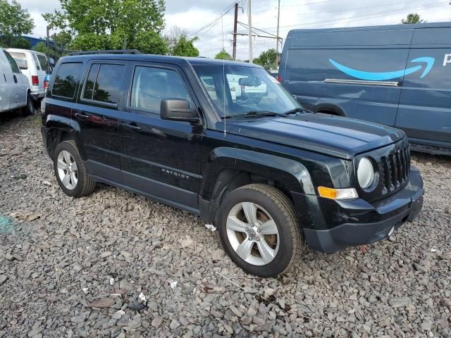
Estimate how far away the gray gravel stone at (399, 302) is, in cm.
287.1
